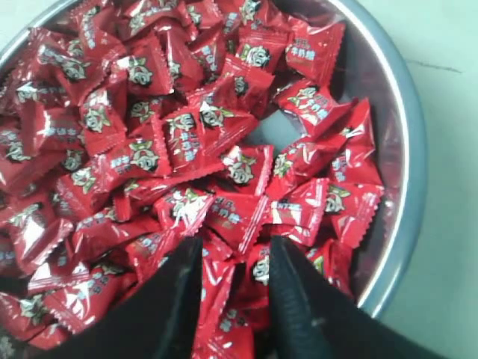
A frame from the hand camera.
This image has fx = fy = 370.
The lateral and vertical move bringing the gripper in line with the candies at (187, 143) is 0.023 metres to the left and 0.019 metres up.
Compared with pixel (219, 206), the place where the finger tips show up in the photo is lower.
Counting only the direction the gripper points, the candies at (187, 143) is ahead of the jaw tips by 0.068 metres.
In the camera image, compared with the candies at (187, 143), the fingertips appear lower.
